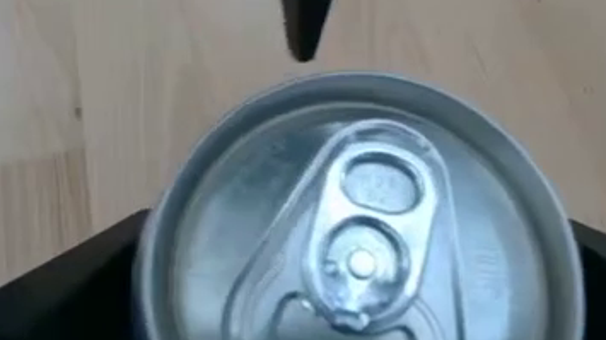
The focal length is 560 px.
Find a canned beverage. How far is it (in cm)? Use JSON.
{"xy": [359, 293], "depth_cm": 7.1}
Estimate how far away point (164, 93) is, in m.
0.220
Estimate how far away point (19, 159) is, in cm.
20.8
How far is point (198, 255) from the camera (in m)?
0.077
